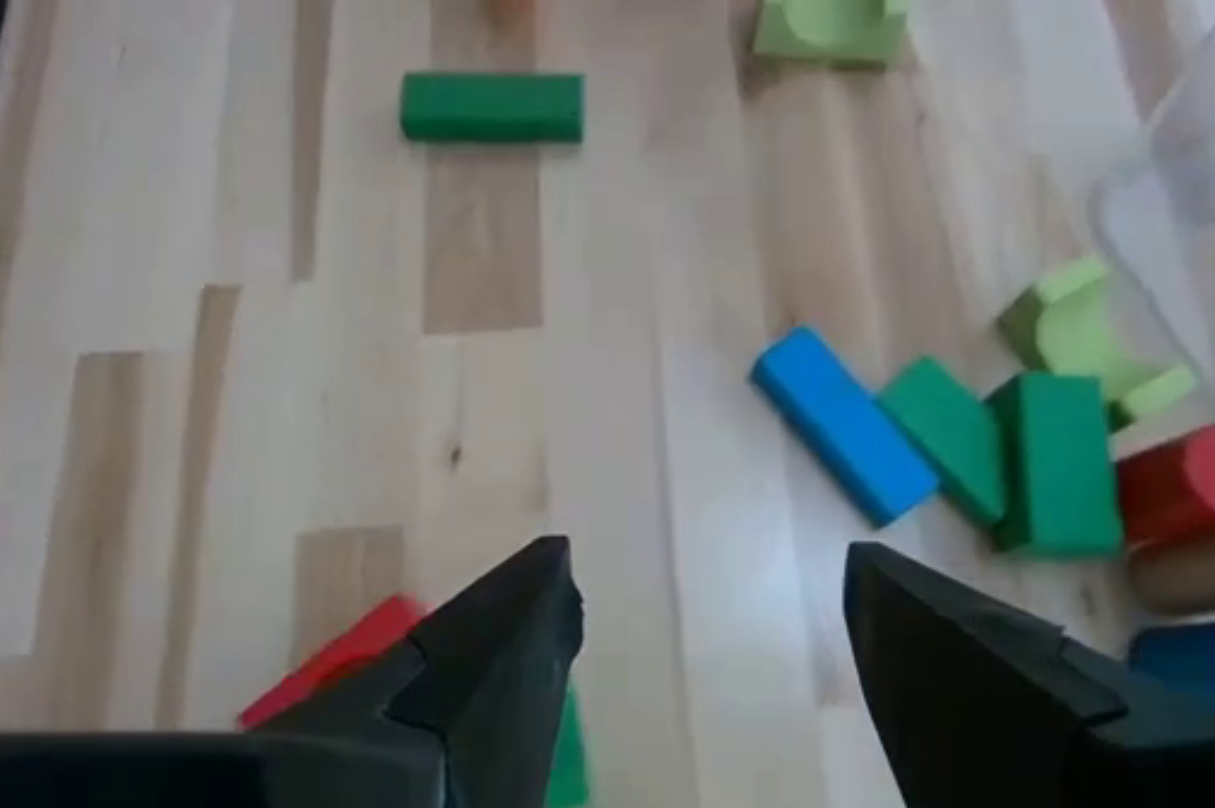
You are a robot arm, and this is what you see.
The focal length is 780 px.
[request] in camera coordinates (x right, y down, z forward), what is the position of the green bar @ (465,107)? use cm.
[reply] [-7.1, -13.5, 31.3]
